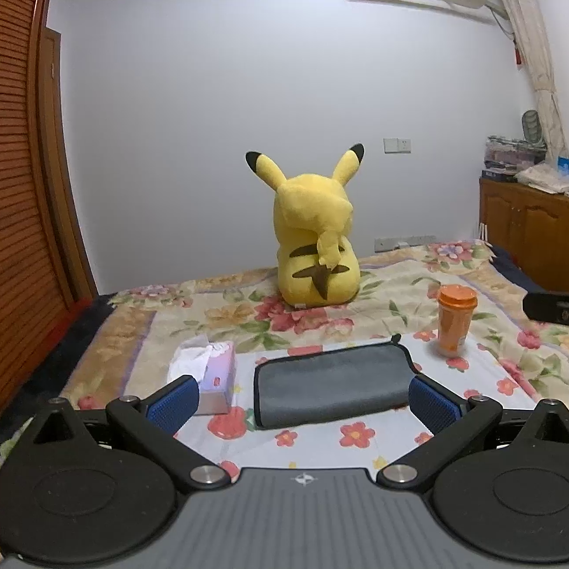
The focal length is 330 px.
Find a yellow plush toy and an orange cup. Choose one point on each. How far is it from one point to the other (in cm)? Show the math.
Yellow plush toy: at (318, 265), depth ≈ 85.1 cm
Orange cup: at (457, 300), depth ≈ 57.4 cm
Gap in the image plane ≈ 27.1 cm
Depth gap = 85.1 - 57.4 = 27.7 cm
Distance = sqrt(gap in the image plane^2 + depth gap^2) = sqrt(27.1^2 + 27.7^2) = 38.8 cm
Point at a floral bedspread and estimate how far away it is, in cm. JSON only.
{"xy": [243, 308], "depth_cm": 97.0}
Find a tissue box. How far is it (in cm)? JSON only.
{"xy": [216, 387], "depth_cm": 52.1}
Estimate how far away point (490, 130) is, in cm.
169.0
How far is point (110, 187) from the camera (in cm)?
160.6
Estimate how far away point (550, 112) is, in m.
1.25
